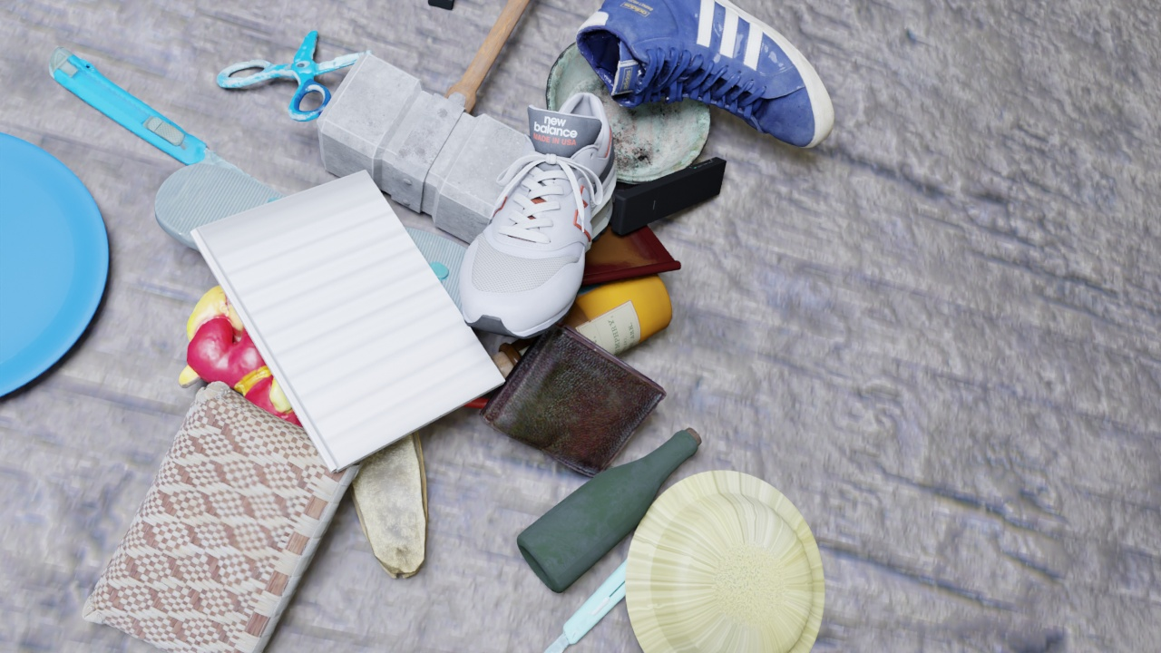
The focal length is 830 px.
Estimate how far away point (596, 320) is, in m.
0.661
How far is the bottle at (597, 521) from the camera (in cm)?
67.2
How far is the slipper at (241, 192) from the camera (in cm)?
66.1
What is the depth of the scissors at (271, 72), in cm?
70.3
